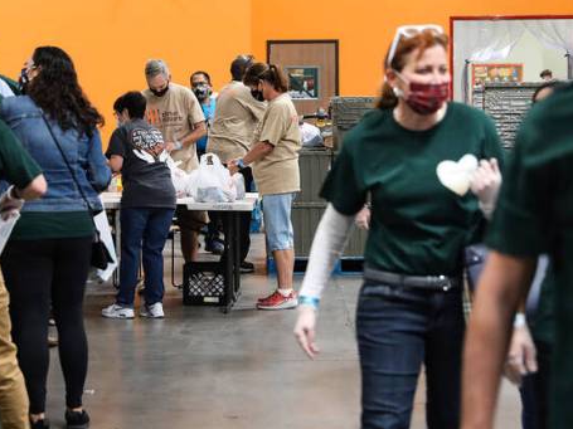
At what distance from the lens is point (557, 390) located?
2.17m

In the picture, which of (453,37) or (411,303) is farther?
(453,37)

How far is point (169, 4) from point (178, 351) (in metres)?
9.65

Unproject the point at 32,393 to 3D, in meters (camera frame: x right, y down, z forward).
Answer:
(-1.07, 0.75, 5.62)

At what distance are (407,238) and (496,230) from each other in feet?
5.14

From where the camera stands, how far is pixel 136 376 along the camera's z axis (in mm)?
7353

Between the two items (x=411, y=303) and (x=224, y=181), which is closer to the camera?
(x=411, y=303)

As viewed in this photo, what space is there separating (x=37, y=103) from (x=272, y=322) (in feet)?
12.0

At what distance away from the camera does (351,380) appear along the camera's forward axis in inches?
288

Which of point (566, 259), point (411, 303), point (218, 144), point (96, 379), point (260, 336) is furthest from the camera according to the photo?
point (218, 144)

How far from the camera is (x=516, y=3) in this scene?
704 inches

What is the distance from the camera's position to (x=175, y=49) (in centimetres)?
1703

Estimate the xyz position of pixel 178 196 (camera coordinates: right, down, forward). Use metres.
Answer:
(-0.79, -0.13, 9.69)

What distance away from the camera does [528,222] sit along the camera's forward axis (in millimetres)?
2203

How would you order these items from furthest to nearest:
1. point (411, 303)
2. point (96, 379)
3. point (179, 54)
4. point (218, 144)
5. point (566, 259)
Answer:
1. point (179, 54)
2. point (218, 144)
3. point (96, 379)
4. point (411, 303)
5. point (566, 259)

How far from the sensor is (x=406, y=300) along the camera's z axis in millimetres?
3803

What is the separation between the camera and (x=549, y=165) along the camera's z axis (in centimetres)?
216

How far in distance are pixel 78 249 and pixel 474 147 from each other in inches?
94.4

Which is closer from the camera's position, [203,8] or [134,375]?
[134,375]

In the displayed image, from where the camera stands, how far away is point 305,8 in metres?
17.8

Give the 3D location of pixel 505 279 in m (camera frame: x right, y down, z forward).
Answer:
(0.36, 0.11, 2.25)

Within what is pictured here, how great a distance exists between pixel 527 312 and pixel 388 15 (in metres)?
14.6

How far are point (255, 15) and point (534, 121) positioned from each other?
15.9 m
